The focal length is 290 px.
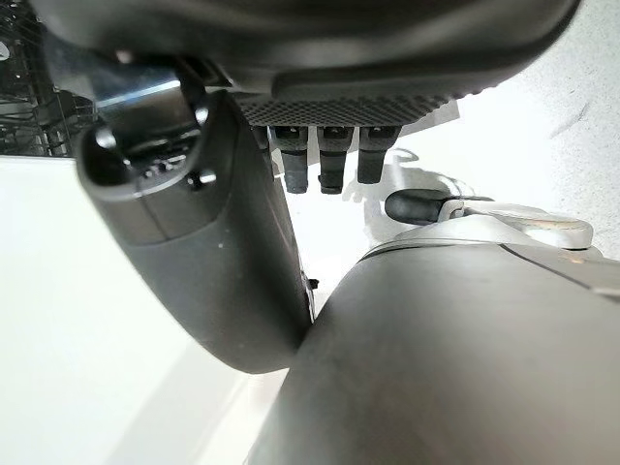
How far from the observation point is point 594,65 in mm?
517

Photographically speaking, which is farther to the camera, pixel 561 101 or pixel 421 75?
pixel 561 101

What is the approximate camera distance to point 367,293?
9.8 centimetres

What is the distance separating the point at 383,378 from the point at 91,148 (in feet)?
0.233

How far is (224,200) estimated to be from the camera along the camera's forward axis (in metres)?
0.050

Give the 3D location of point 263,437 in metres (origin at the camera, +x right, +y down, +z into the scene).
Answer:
(-0.010, 0.043, 0.065)

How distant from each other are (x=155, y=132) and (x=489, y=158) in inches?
26.87

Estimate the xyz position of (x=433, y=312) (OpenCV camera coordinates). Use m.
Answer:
(0.035, 0.019, 0.080)

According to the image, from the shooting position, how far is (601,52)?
0.515m

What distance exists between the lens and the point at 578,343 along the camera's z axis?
0.068 meters

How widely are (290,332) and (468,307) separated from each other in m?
0.050

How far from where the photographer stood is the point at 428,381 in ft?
0.198

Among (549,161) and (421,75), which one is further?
(549,161)

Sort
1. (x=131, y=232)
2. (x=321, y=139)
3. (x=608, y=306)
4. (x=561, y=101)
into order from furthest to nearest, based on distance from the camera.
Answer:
(x=561, y=101) → (x=321, y=139) → (x=608, y=306) → (x=131, y=232)

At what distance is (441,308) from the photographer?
0.081 metres

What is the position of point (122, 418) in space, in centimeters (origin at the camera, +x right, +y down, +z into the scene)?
(-19.6, 18.7, 31.0)

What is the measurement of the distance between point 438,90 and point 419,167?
62.0 cm

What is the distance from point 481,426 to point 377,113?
7.1cm

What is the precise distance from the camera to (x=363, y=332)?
0.078 m

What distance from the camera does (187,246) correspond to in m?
0.053

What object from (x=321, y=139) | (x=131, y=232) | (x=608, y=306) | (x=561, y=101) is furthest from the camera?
(x=561, y=101)

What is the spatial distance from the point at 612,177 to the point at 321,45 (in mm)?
758
